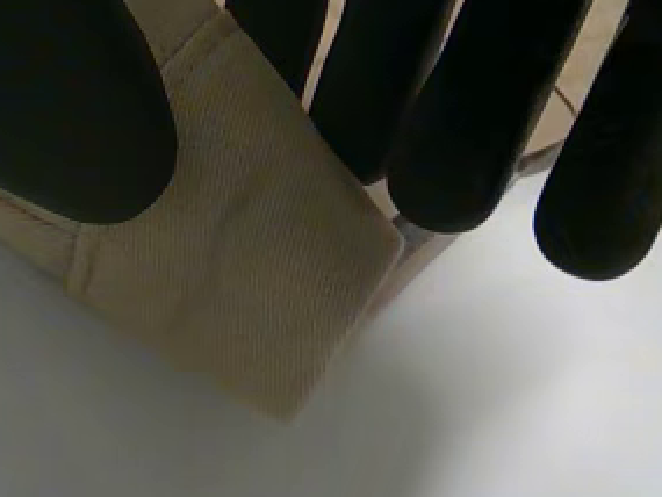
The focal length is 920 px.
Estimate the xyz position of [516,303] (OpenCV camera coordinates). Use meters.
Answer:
(0.045, 0.013, 0.222)

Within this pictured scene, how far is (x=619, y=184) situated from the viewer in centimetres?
11.8

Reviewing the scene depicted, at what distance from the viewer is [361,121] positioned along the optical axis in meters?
0.15

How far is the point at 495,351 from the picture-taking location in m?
0.20

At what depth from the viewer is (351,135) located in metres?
0.15

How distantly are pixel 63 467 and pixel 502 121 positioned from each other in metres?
0.07

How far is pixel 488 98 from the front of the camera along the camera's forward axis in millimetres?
126

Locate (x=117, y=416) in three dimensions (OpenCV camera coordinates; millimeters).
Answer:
(-30, 24, 129)

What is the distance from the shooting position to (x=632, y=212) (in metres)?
0.12

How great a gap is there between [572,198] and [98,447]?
7.2 centimetres

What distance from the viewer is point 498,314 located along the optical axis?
214mm

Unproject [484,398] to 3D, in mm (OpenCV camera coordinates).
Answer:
(31, 30, 187)

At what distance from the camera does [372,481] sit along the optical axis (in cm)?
15.3

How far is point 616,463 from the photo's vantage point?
19.5 cm

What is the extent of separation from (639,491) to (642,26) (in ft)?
0.37

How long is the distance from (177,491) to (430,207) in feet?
0.17
